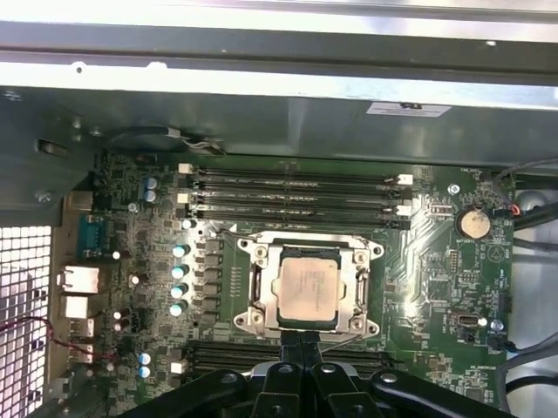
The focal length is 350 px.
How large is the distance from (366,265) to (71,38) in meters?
0.205

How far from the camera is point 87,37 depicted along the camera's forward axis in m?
0.098

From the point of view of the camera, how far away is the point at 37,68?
10.0cm

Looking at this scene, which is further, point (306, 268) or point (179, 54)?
point (306, 268)

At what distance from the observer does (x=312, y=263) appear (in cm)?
23.8

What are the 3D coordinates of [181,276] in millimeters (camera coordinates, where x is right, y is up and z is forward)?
(-66, -44, 240)

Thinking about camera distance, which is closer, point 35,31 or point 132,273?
point 35,31

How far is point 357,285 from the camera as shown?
9.42 inches

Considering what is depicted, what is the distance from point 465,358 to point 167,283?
21.8cm

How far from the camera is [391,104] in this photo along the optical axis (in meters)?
0.132

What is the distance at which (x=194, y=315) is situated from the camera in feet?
0.811

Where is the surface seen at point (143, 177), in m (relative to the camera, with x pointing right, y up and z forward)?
(-0.097, 0.026, 0.250)

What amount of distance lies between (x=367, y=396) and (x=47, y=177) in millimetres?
178

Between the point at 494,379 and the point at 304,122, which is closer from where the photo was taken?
the point at 304,122

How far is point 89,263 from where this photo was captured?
228 millimetres

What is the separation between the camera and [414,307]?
24.4 cm

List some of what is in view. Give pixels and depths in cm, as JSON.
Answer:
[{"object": "cover", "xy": [359, 292], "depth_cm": 23.9}]

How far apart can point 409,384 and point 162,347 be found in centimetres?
19.4
